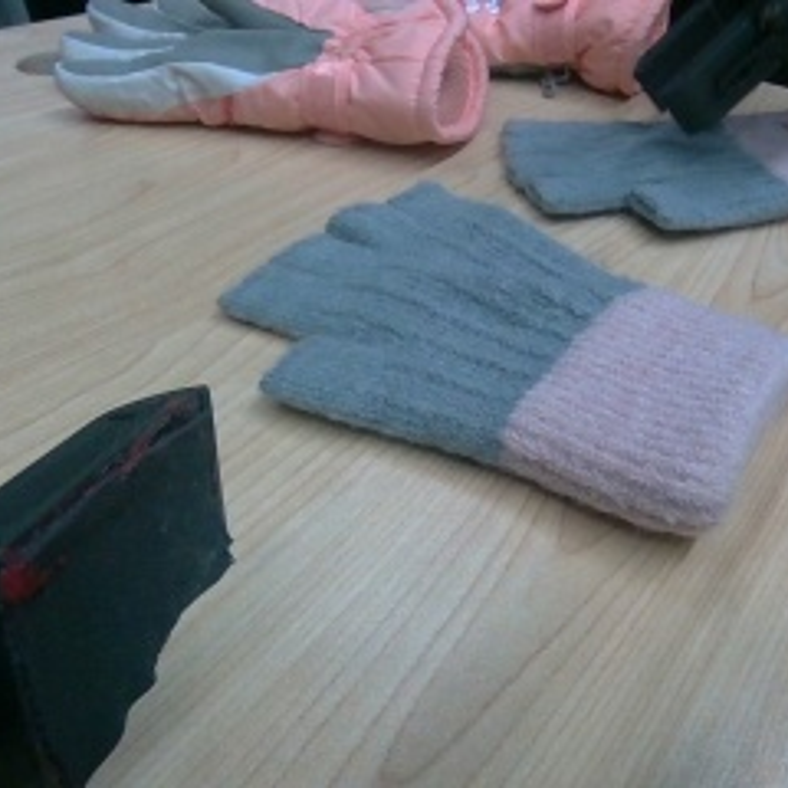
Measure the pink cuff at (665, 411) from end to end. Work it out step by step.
True span ≈ 5.2 cm
Edge pixels: (559, 358), (747, 452)
Span in the image = √((747 - 559)² + (452 - 358)²) = 210 px
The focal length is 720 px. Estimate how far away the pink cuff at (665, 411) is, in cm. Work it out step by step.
Distance = focal length · true span / span in the image = 720 · 5.2 / 210 = 17.8 cm
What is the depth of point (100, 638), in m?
0.068
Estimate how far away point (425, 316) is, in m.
0.202
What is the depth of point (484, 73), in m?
0.346
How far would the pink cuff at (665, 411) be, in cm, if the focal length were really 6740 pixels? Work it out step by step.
Distance = focal length · true span / span in the image = 6740 · 5.2 / 210 = 166.9 cm
